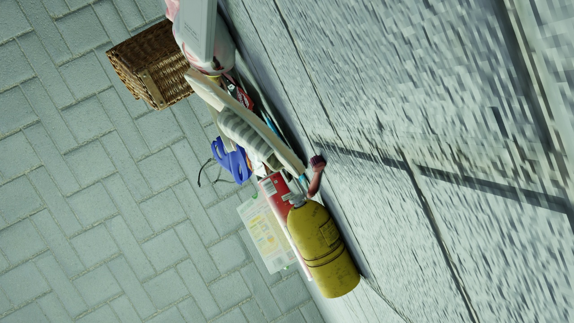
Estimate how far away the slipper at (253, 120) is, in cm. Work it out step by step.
Edge pixels: (184, 77), (305, 171)
True size across the view ≈ 24.9 cm
Size in pixels = √((305 − 184)² + (171 − 77)²) = 153 px
Focal length ≈ 410 px
Depth = focal length × true size / size in pixels = 410 × 24.9 / 153 = 66.7 cm
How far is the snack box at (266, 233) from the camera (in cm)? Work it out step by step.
Edge pixels: (248, 199), (285, 269)
True size across the view ≈ 17.1 cm
Size in pixels = √((285 − 248)² + (269 − 199)²) = 79 px
Depth = focal length × true size / size in pixels = 410 × 17.1 / 79 = 88.7 cm
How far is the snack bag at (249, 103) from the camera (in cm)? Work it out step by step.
Edge pixels: (234, 78), (261, 178)
True size across the view ≈ 20.7 cm
Size in pixels = √((261 − 234)² + (178 − 78)²) = 104 px
Depth = focal length × true size / size in pixels = 410 × 20.7 / 104 = 81.6 cm
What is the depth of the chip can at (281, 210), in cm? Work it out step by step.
Edge pixels: (262, 178), (312, 279)
True size across the view ≈ 22.1 cm
Size in pixels = √((312 − 262)² + (279 − 178)²) = 113 px
Depth = focal length × true size / size in pixels = 410 × 22.1 / 113 = 80.2 cm
